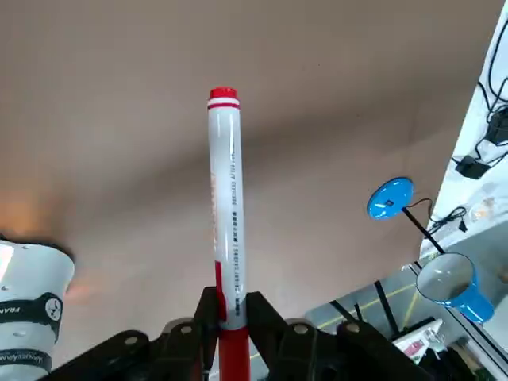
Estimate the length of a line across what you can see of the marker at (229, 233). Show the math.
True size ≈ 1.4 cm
Endpoints: (213, 234), (243, 233)
Size in pixels = sqrt((243 - 213)^2 + (234 - 233)^2) = 30 px
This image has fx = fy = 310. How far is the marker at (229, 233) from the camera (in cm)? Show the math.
Depth = focal length * true size / size in pixels = 310 * 1.4 / 30 = 14.5 cm
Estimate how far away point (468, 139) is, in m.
0.81
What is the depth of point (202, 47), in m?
0.45
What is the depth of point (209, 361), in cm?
12.2
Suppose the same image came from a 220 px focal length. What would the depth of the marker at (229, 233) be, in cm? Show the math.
Depth = focal length * true size / size in pixels = 220 * 1.4 / 30 = 10.3 cm
